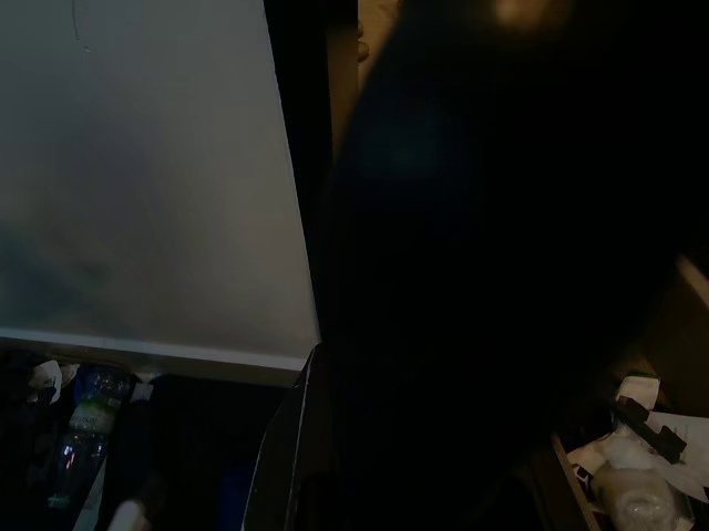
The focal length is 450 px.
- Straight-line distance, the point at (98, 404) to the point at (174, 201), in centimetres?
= 41.1
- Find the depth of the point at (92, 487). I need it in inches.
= 23.5
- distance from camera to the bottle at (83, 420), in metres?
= 0.614
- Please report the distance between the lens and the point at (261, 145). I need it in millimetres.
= 317
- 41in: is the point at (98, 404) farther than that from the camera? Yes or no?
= No
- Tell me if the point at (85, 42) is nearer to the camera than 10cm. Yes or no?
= No
